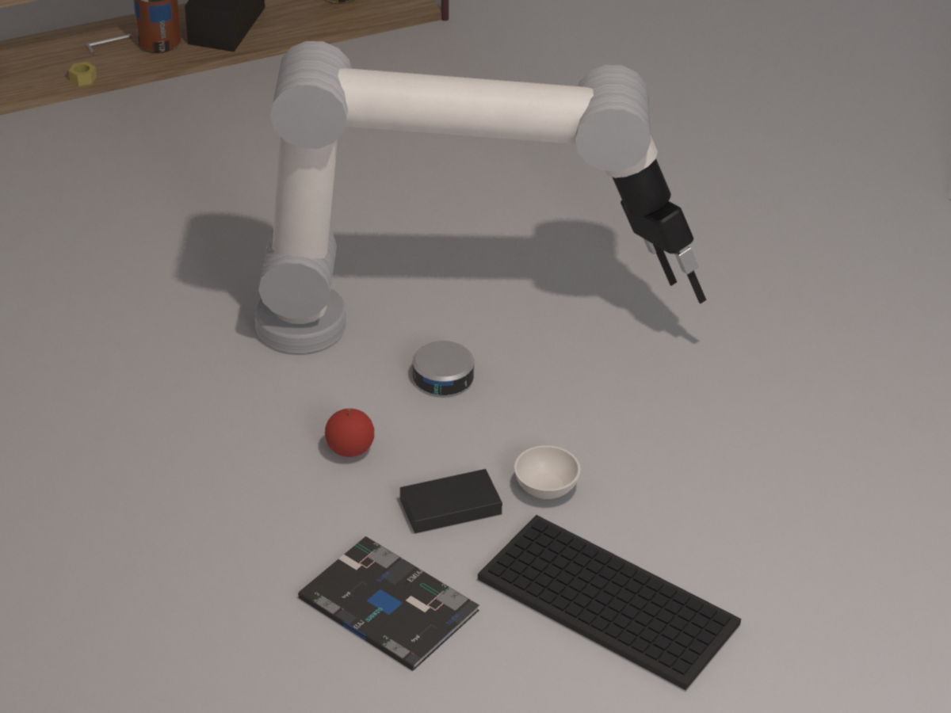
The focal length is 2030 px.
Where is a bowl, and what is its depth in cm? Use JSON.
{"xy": [547, 471], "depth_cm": 266.2}
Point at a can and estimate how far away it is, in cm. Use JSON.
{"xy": [443, 367], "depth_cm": 277.2}
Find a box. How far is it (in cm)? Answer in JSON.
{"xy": [450, 501], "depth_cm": 259.2}
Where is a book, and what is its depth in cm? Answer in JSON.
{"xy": [389, 602], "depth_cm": 247.3}
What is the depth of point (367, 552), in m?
2.537
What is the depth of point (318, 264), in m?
2.767
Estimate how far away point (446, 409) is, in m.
2.759
